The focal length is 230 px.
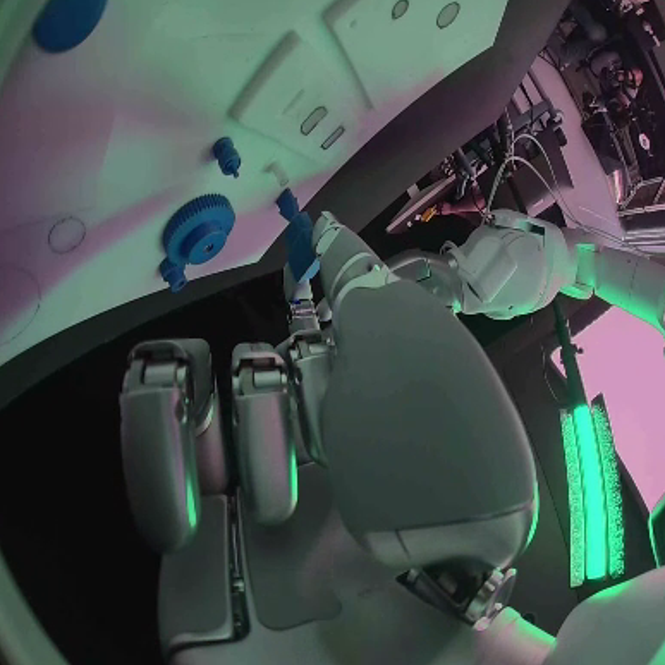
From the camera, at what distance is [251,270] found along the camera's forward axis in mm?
393

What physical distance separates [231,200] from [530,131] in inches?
61.69

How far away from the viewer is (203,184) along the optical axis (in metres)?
0.140

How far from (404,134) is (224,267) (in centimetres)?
28.8

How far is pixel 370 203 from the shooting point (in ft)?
1.626

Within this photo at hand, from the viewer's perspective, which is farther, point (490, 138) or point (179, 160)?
point (490, 138)

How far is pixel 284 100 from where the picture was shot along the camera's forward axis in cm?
11.2

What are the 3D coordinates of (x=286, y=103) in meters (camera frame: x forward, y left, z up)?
(0.115, 0.032, 0.113)

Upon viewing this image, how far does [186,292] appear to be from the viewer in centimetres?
27.8

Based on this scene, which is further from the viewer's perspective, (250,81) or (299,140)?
(299,140)

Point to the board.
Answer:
[208,64]

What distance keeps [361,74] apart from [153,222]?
0.169 meters

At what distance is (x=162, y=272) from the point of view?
0.175 meters

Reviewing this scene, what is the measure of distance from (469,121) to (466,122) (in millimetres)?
11

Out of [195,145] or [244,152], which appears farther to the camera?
[244,152]

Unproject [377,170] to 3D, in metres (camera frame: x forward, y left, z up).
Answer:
(0.338, -0.070, 0.213)

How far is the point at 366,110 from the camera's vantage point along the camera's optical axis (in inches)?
6.70

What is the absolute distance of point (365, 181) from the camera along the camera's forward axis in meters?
0.352
